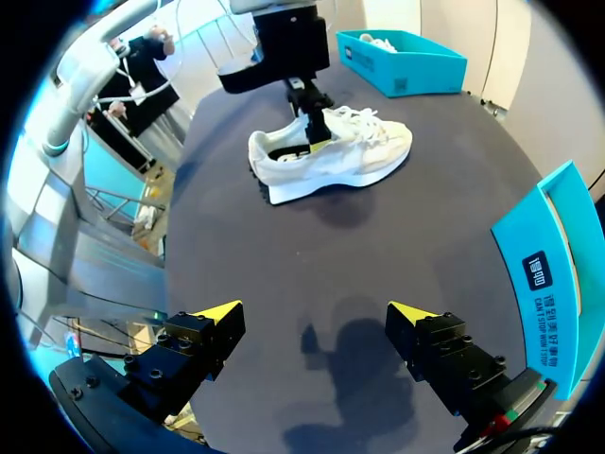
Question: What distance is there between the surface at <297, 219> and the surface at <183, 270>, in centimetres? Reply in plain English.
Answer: About 25.9cm, straight-line.

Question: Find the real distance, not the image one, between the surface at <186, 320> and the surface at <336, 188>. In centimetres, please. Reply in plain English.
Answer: That's roughly 30.6cm.

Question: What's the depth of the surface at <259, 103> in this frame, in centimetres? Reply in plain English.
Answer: It's 51.8cm away.

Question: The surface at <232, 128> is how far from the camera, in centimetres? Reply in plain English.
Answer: 49.1cm, roughly.

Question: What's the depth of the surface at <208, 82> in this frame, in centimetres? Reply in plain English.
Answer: 141.0cm from the camera.

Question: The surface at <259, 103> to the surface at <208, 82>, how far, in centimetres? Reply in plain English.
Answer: Estimated: 174.0cm.

